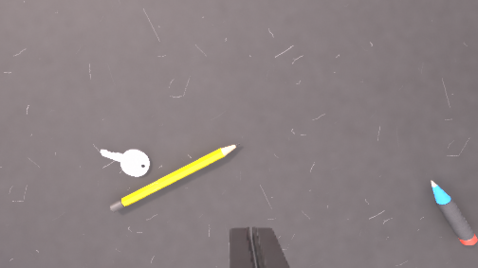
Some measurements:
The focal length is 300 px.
Question: How far is the pencil at (172, 178) from where the fingertips are?
a: 9 cm
b: 20 cm
Answer: b: 20 cm

Question: does the tool need to go right to center on the key
a: No
b: Yes
Answer: a: No

Question: Compute the distance between the fingertips and the marker at (453, 216).
a: 91 cm
b: 17 cm
c: 30 cm
d: 52 cm
Answer: c: 30 cm

Question: fingertips to the key, forward component along the tool axis only?
a: 190 cm
b: 40 cm
c: 87 cm
d: 18 cm
Answer: d: 18 cm

Question: Where does the spot at pixel (395, 103) sit relative to the end effector, in its frame, along all three axes?
a: 16 cm left, 1 cm up and 19 cm forward
b: 16 cm right, 1 cm up and 19 cm forward
Answer: b: 16 cm right, 1 cm up and 19 cm forward

